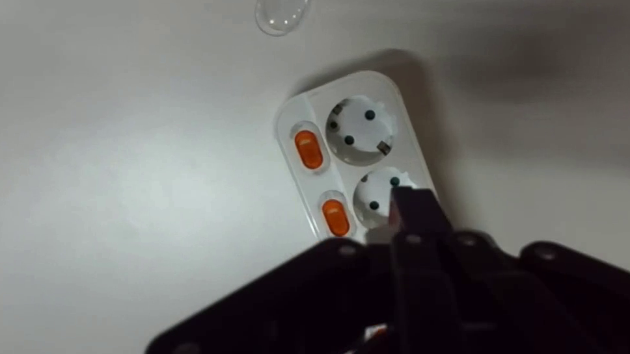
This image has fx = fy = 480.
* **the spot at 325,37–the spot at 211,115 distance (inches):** 3.4
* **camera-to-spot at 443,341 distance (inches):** 3.2
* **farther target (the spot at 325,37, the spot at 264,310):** spot at 325,37
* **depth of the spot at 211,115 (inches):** 11.9
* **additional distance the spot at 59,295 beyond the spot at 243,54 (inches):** 1.8
